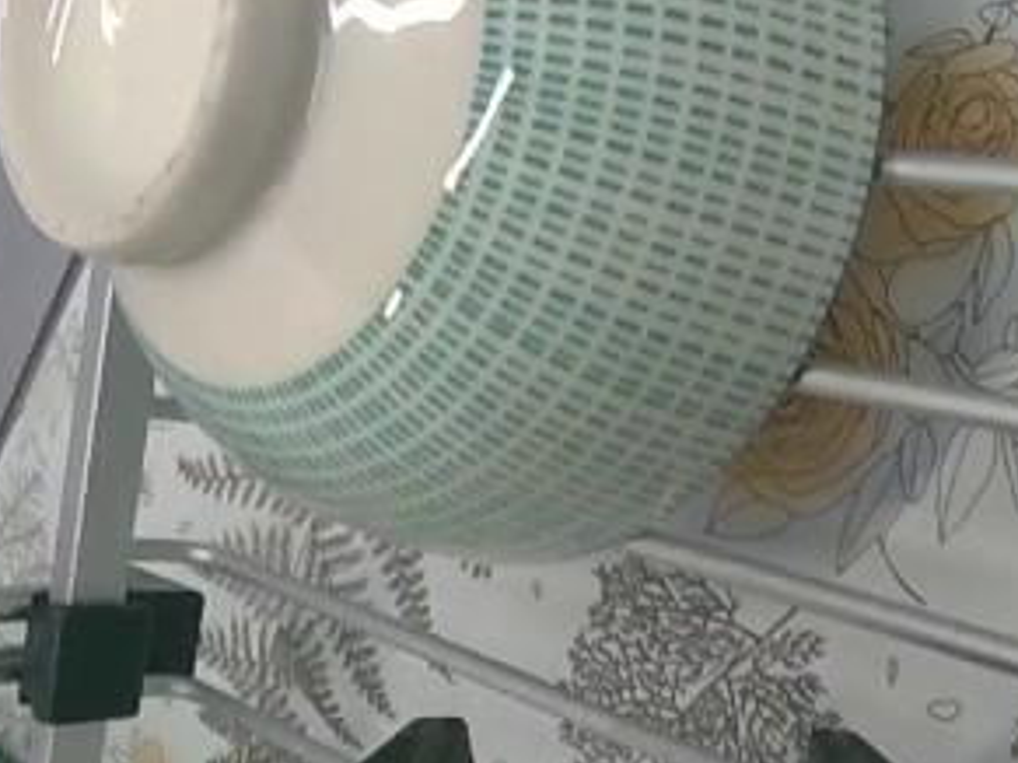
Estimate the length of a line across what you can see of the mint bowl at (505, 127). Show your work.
Real size ~ 9.3 cm
Edge pixels: (1, 148), (876, 148)
Apparent size = 876 - 1 = 875 px
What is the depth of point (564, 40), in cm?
12.8
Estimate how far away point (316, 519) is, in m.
0.282
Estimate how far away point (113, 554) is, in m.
0.218
